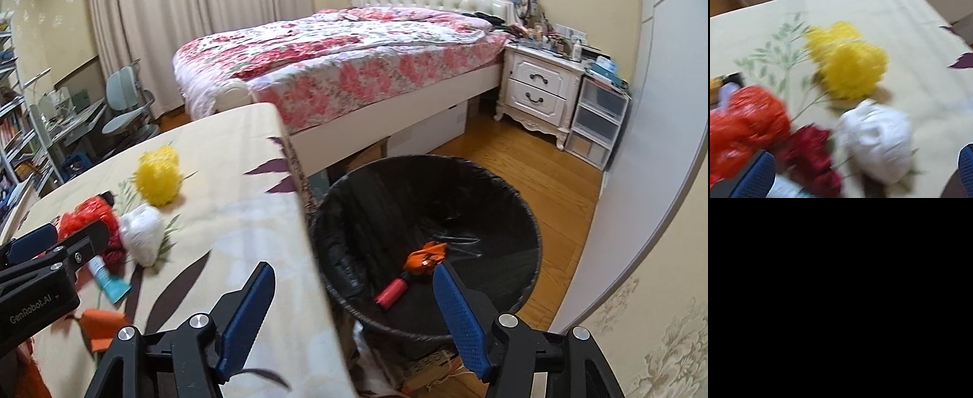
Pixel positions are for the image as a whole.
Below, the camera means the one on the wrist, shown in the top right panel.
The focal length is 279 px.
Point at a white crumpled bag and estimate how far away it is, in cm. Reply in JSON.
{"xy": [878, 139], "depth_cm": 16.8}
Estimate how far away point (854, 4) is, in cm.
37.7
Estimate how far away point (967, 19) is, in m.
1.19
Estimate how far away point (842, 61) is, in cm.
22.1
